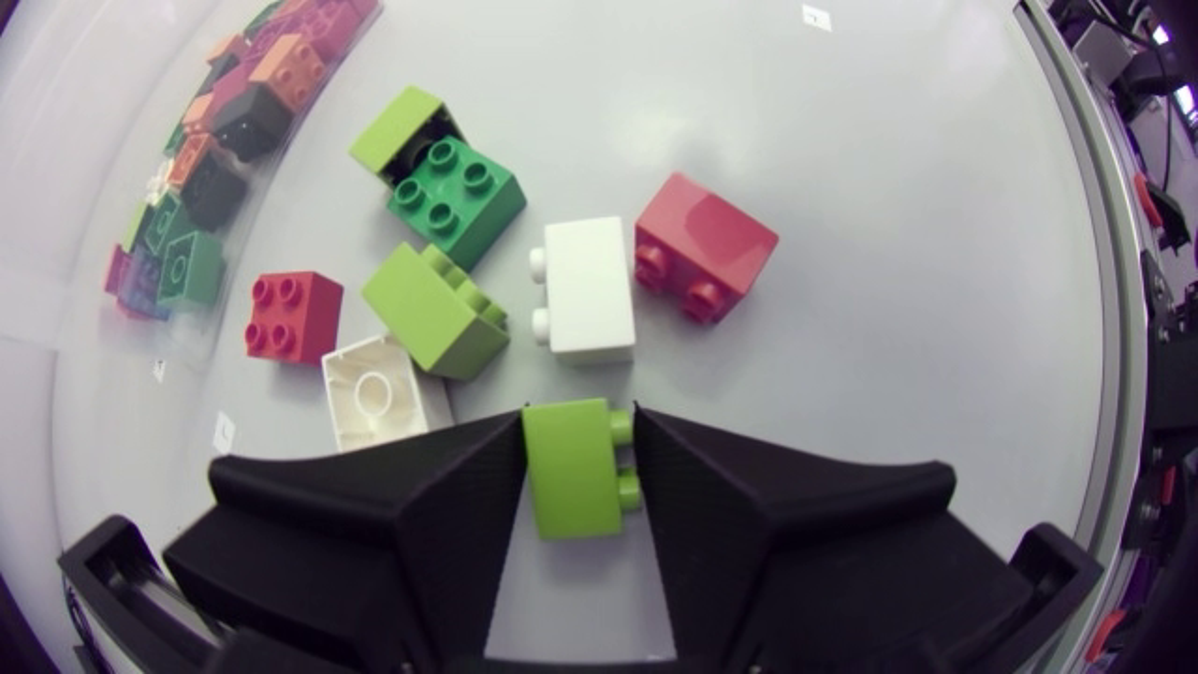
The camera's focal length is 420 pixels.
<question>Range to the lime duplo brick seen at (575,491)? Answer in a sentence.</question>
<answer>I'd say 3.4 inches.</answer>
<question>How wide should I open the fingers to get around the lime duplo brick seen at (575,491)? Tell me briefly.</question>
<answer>0.8 inches or so.</answer>
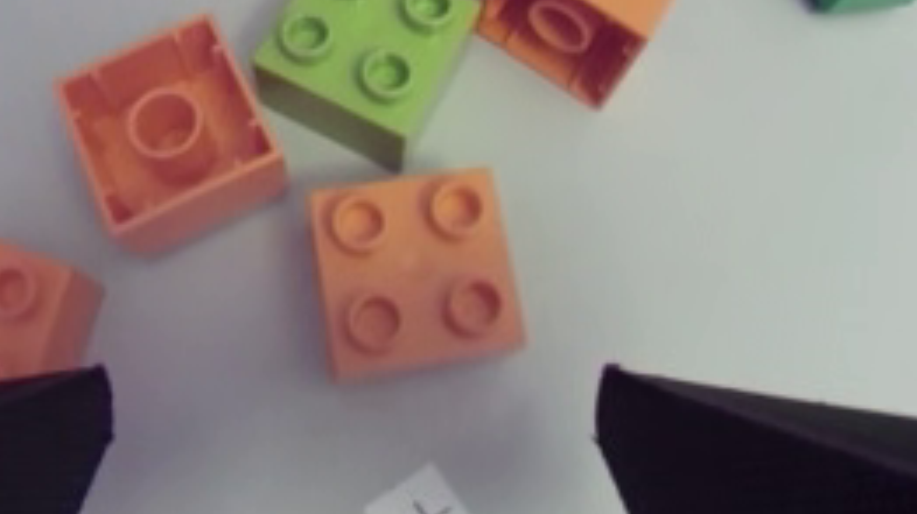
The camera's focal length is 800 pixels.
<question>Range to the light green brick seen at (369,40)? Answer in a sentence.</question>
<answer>I'd say 5.5 inches.</answer>
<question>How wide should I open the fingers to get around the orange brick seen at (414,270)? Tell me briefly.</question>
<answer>1.3 inches or so.</answer>
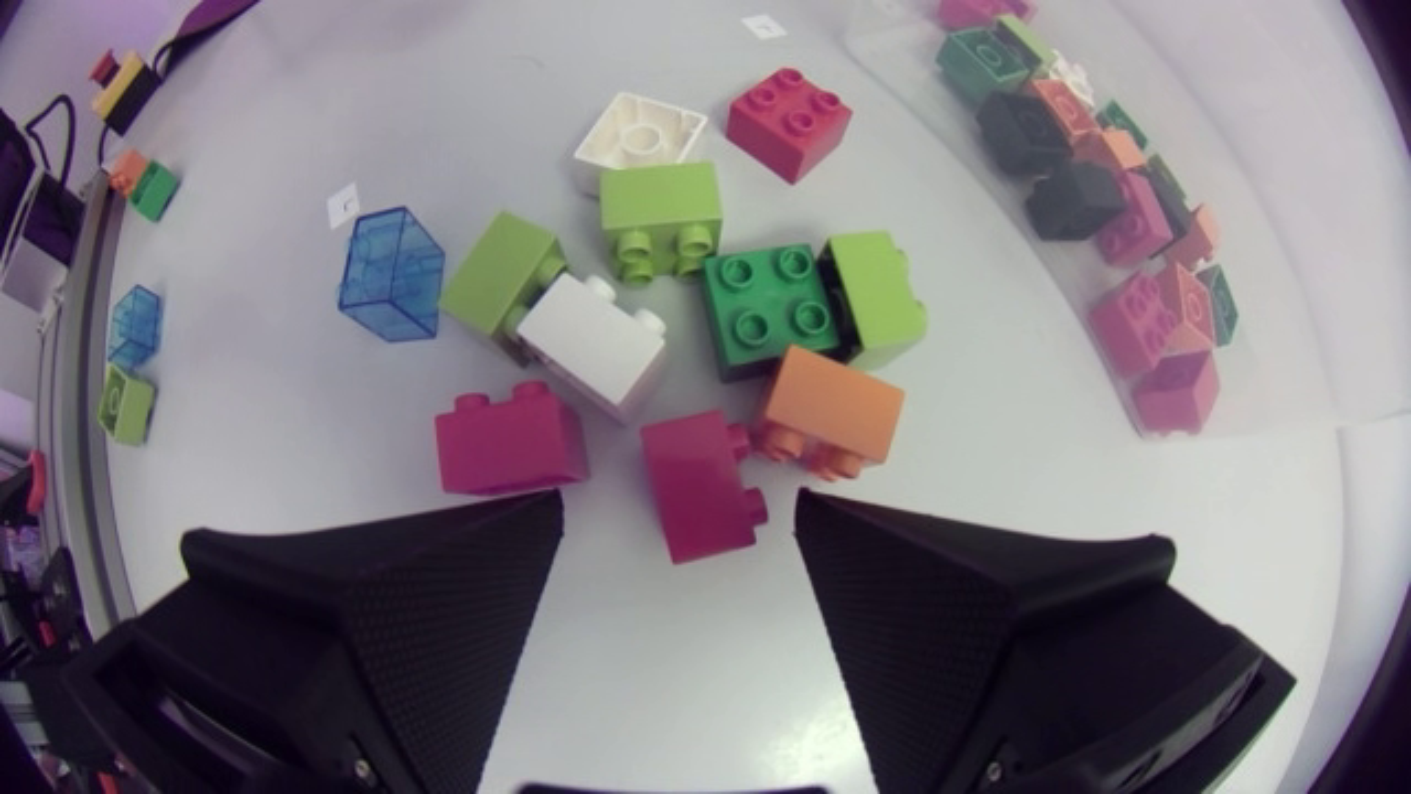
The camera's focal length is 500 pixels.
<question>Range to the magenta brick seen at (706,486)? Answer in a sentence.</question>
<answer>I'd say 4.2 inches.</answer>
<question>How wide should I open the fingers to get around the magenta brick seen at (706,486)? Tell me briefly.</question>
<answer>0.8 inches or so.</answer>
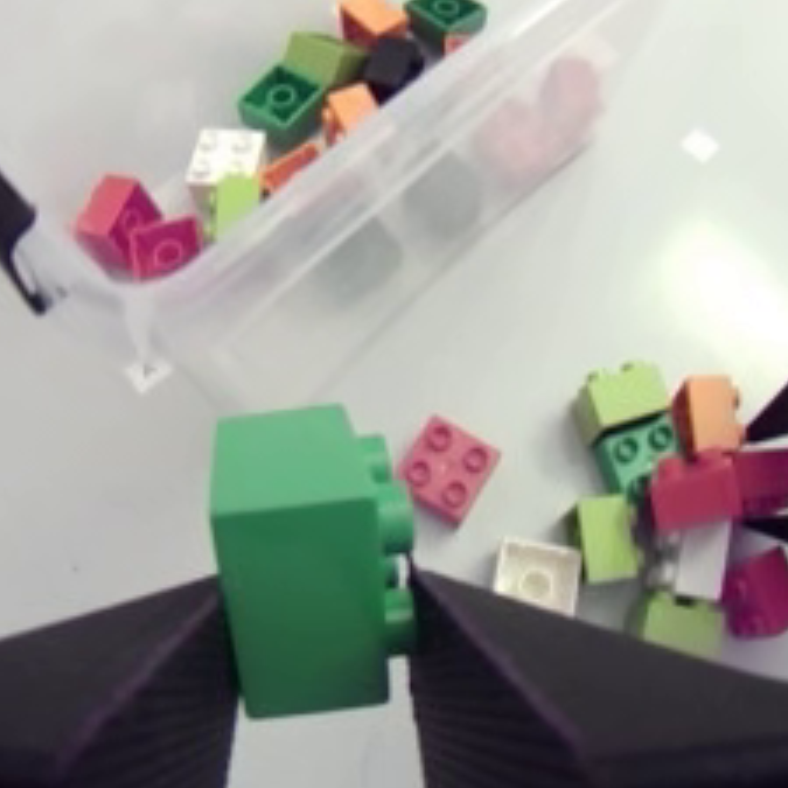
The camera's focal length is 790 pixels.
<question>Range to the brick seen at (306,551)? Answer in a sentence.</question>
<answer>I'd say 3.8 inches.</answer>
